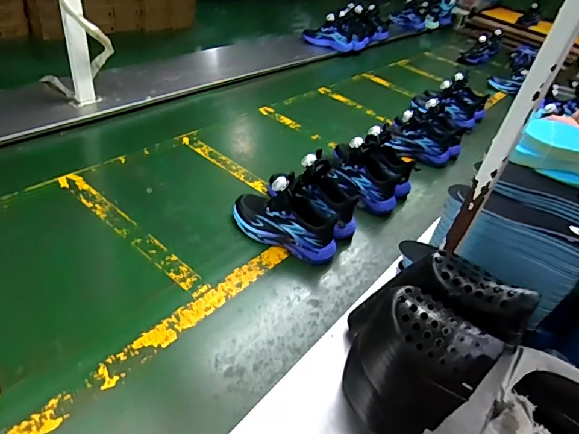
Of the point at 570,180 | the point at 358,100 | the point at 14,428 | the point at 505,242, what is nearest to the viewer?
the point at 14,428

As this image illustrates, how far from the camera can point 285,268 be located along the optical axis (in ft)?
2.499

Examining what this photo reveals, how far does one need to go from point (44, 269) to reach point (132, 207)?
0.645ft

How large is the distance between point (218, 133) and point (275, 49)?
2.497 ft

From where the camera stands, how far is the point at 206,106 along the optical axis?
124.3 centimetres

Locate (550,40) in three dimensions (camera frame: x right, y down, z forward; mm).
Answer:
(250, -169, 405)

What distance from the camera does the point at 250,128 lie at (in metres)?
1.193

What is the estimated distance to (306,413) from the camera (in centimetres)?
54.1

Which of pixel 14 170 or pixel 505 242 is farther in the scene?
pixel 14 170

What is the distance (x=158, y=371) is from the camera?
568mm

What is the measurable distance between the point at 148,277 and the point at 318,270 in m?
0.296

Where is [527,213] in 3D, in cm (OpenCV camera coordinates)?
(37.4, -0.5, 66.6)

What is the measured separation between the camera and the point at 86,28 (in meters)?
0.929

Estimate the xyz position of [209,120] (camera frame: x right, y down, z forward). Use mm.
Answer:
(-228, -275, 1216)

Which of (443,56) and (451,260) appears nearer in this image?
(451,260)

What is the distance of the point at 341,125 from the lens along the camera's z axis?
120.5 centimetres

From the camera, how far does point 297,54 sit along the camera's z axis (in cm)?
175.9

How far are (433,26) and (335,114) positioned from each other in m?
1.417

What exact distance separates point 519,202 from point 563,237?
82 millimetres

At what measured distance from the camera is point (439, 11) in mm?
2308

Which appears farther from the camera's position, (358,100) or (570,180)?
(358,100)

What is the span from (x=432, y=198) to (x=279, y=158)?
39.2cm

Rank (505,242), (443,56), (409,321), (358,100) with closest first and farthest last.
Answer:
(409,321)
(505,242)
(358,100)
(443,56)
